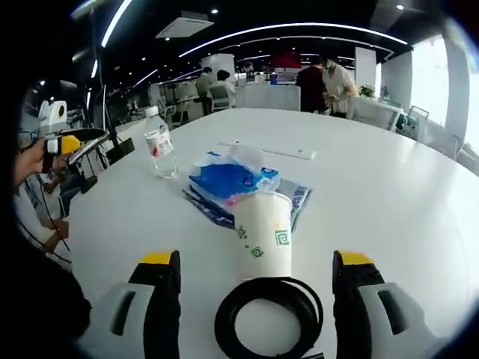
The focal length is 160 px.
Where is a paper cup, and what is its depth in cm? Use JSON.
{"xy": [263, 212], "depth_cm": 14.8}
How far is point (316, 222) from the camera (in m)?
0.220
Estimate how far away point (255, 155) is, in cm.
22.9
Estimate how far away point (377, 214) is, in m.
0.210
